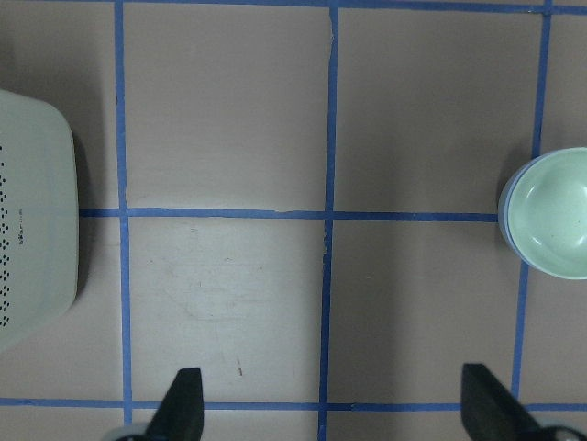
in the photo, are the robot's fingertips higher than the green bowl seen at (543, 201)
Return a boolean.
False.
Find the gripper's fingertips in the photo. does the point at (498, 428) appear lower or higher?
Lower.
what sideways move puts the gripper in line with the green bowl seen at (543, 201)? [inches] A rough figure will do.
Right: 11 inches.
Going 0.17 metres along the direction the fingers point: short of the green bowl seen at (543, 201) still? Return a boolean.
True
